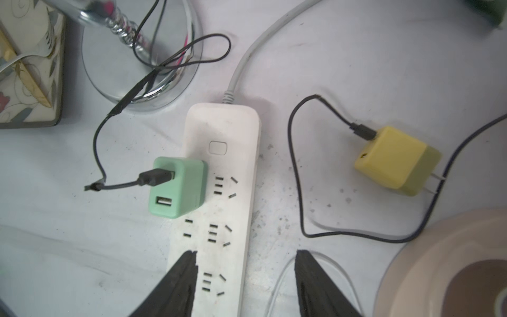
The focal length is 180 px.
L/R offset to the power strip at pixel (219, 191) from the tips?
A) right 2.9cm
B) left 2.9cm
B
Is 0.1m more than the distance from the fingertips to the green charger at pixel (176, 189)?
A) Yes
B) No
A
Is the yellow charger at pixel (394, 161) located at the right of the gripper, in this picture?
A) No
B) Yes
B
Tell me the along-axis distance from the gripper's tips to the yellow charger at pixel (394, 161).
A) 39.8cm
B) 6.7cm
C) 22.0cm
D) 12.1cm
B
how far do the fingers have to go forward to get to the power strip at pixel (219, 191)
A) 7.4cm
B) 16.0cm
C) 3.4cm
A
